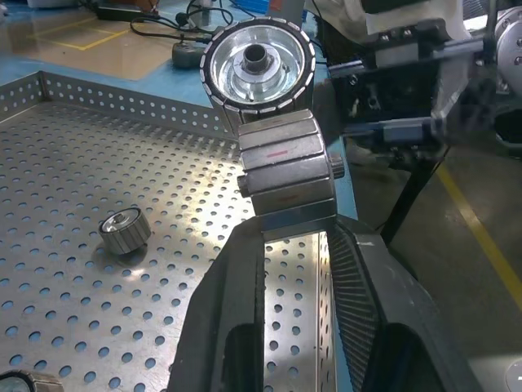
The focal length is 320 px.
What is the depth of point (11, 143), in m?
0.34
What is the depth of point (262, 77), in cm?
13.6
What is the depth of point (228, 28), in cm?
13.6
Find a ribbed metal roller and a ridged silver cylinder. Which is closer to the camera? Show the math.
Ribbed metal roller: at (258, 64), depth ≈ 13.4 cm
Ridged silver cylinder: at (124, 237), depth ≈ 23.0 cm
Depths: 13.4 < 23.0
Closer: ribbed metal roller
